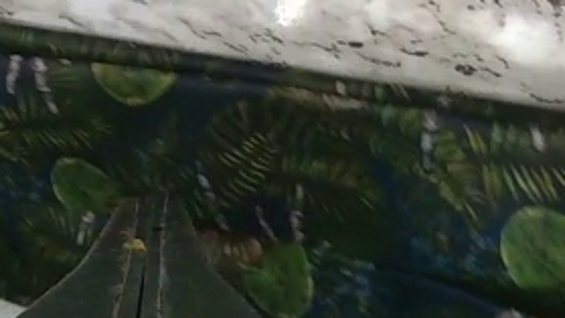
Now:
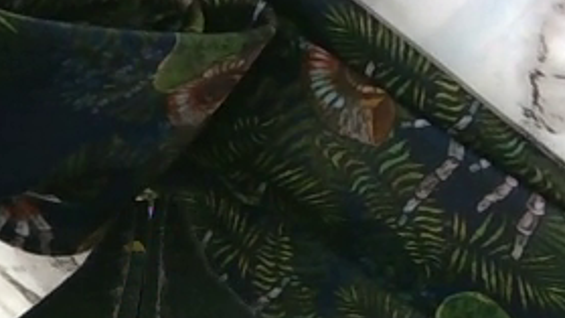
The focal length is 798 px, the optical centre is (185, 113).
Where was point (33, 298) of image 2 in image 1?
out of view
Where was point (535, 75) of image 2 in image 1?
out of view
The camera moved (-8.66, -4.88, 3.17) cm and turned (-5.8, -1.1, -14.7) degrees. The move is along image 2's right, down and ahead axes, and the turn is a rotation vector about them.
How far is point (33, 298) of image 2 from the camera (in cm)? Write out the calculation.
Same point in image 1: out of view, so can't triangulate
Estimated depth ≈ 21.2 cm
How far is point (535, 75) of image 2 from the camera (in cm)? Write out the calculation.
Same point in image 1: out of view, so can't triangulate
Estimated depth ≈ 13.1 cm
